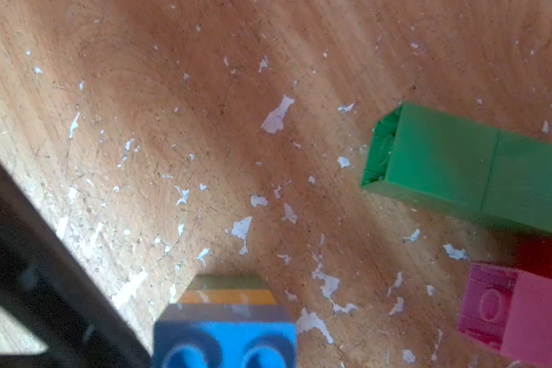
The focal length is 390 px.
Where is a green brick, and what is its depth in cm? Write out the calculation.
Location: (541, 175)
Edges: (529, 231), (548, 144)
Size in the image = √((548 − 529)² + (231 − 144)²) = 89 px
Real size ≈ 3.3 cm
Depth = focal length × real size / size in the image = 390 × 3.3 / 89 = 14.5 cm
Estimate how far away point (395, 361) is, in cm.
17.6
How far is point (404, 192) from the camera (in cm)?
15.8
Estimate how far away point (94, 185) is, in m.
0.185
